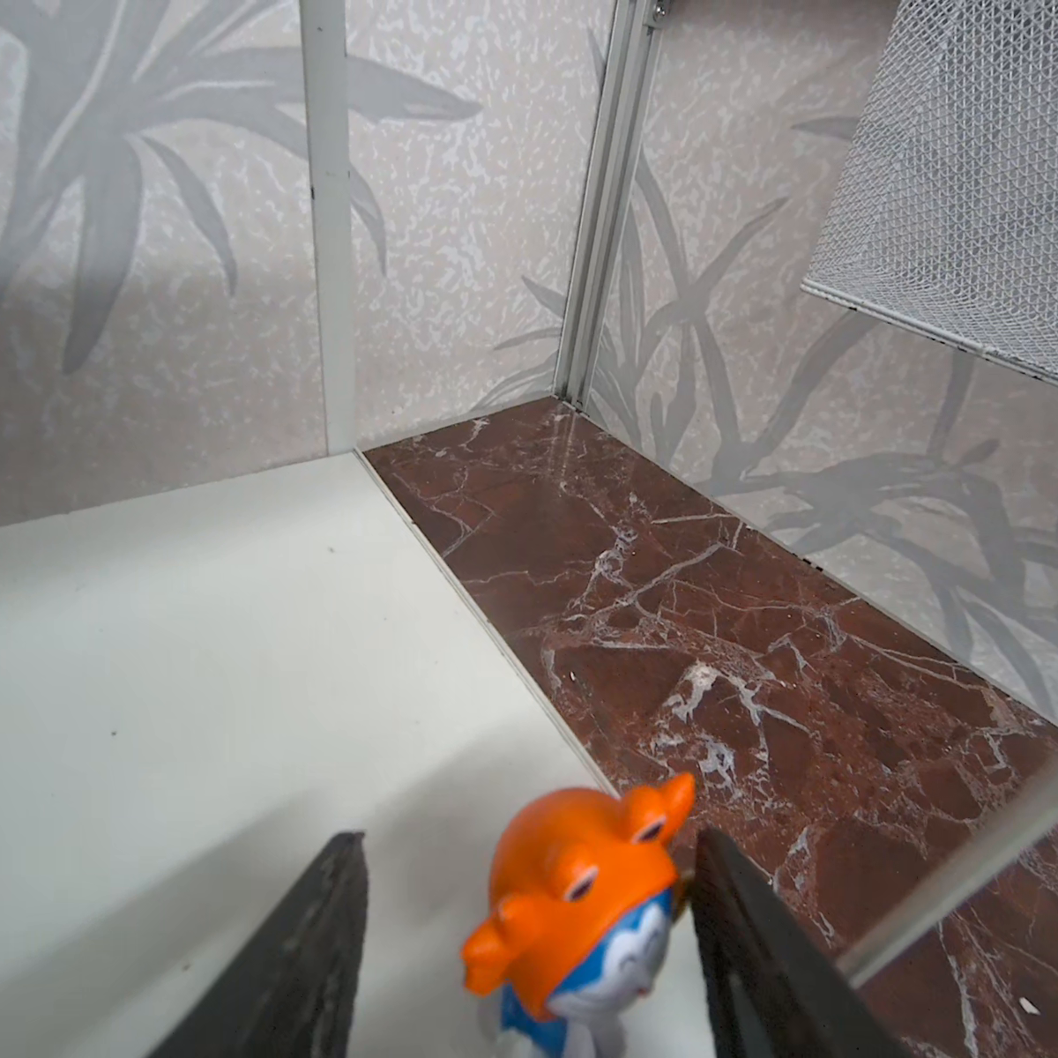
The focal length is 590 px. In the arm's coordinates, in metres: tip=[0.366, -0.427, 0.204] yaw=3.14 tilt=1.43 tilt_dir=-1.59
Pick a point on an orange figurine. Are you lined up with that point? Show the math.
Orange figurine: pixel (571, 938)
Spot straight below the gripper: (525, 869)
Gap right in the picture ≈ 0.004 m
Gap up in the picture ≈ -0.014 m
Picture right, in the arm's axes = (cos(yaw), sin(yaw)) = (cos(3.14), sin(3.14)) = (-1.000, 0.002)
Picture up, in the arm's axes = (-sin(yaw), cos(yaw)) = (-0.002, -1.000)
Move = gap right * picture right + gap up * picture up = 0.004 * (-1.000, 0.002) + (-0.014) * (-0.002, -1.000) = (-0.004, 0.014) m
Goal = tip + move = (0.366, -0.427) + (-0.004, 0.014) = (0.362, -0.413) m
Length of the move = sqrt((-0.004)^2 + 0.014^2) = 0.015 m
Lined up (within 0.02 m)? 0.015 < 0.02, so yes
